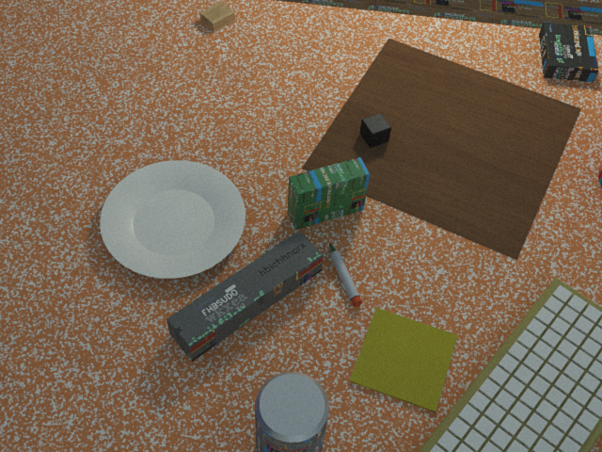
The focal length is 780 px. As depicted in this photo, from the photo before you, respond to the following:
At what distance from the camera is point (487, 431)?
31.31 inches

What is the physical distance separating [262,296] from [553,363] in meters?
0.32

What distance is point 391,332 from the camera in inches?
34.23

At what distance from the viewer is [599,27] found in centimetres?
240.2

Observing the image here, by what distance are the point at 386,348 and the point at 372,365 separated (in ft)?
0.08

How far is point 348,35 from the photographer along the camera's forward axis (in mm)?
1148

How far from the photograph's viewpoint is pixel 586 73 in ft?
3.60

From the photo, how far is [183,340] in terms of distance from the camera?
819 mm

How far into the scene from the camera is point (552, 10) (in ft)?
8.00

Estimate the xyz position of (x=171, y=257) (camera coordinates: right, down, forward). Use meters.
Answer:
(-0.151, 0.037, 0.912)

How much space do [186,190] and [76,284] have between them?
0.18m

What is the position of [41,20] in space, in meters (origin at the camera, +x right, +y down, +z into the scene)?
(-0.381, -0.302, 1.143)

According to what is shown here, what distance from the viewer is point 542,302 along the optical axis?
2.910 feet

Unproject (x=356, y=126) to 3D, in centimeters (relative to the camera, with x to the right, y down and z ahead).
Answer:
(7.4, -13.2, 104.5)

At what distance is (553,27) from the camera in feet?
3.73

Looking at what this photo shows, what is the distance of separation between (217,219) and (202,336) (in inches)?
6.88
